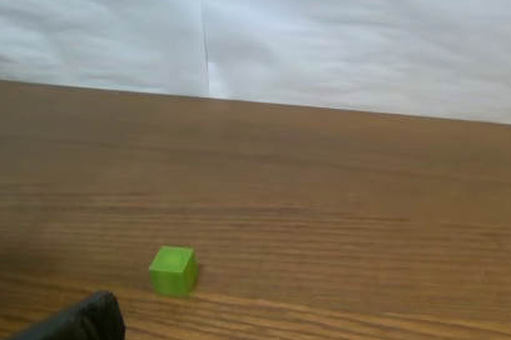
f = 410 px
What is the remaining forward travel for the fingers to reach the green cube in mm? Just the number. 170
